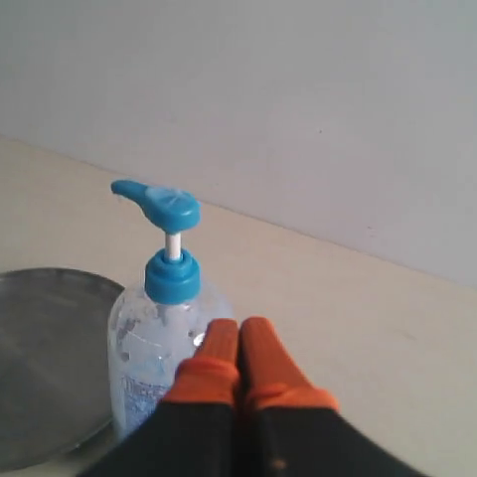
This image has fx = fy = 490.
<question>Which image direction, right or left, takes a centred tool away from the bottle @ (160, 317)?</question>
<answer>right</answer>
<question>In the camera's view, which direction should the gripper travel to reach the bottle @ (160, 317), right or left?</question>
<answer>left</answer>
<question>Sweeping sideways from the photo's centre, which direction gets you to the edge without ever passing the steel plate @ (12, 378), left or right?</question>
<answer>right</answer>
